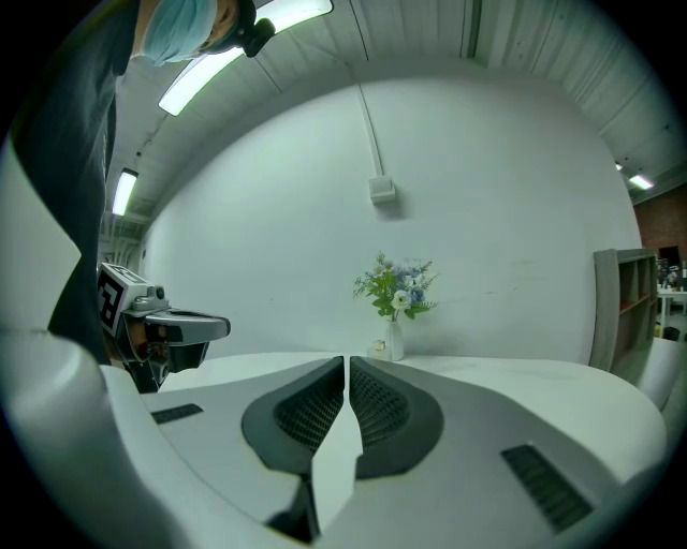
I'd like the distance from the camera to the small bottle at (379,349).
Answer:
399 millimetres.
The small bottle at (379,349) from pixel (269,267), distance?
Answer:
583 millimetres.
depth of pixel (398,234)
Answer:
551 millimetres.
